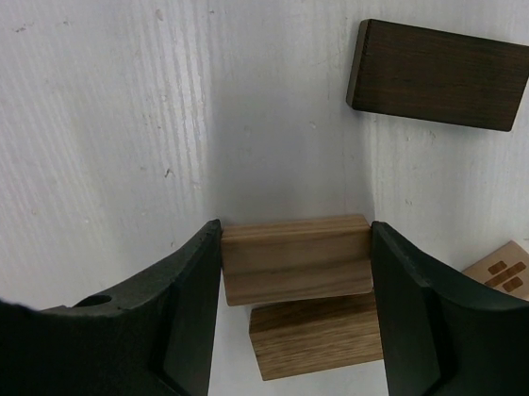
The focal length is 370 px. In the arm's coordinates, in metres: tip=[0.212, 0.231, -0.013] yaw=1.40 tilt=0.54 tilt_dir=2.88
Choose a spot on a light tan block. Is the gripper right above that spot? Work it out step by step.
Light tan block: at (295, 255)
Going straight down, the gripper lands at: (301, 220)
Gap right in the image ≈ -0.002 m
Gap up in the image ≈ -0.011 m
Image right, in the arm's axes = (cos(yaw), sin(yaw)) = (cos(1.40), sin(1.40)) = (0.170, 0.985)
Image up, in the arm's axes = (-sin(yaw), cos(yaw)) = (-0.985, 0.170)
Move = gap right × image right + gap up × image up = -0.002 × (0.170, 0.985) + (-0.011) × (-0.985, 0.170) = (0.010, -0.004) m
Goal = tip + move = (0.212, 0.231) + (0.010, -0.004) = (0.222, 0.227) m
Length of the move = √(0.010² + (-0.004)²) = 0.011 m
Lined up (within 0.02 m)? 0.011 < 0.02, so yes
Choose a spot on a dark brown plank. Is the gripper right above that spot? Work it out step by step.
Dark brown plank: at (440, 74)
Going straight down, the gripper lands at: (301, 220)
Gap right in the image ≈ 0.046 m
Gap up in the image ≈ 0.058 m
Image right, in the arm's axes = (cos(yaw), sin(yaw)) = (cos(1.40), sin(1.40)) = (0.170, 0.985)
Image up, in the arm's axes = (-sin(yaw), cos(yaw)) = (-0.985, 0.170)
Move = gap right × image right + gap up × image up = 0.046 × (0.170, 0.985) + 0.058 × (-0.985, 0.170) = (-0.049, 0.055) m
Goal = tip + move = (0.212, 0.231) + (-0.049, 0.055) = (0.163, 0.286) m
Length of the move = √((-0.049)² + 0.055²) = 0.074 m
Lined up (within 0.02 m)? 0.074 ≥ 0.02, so no
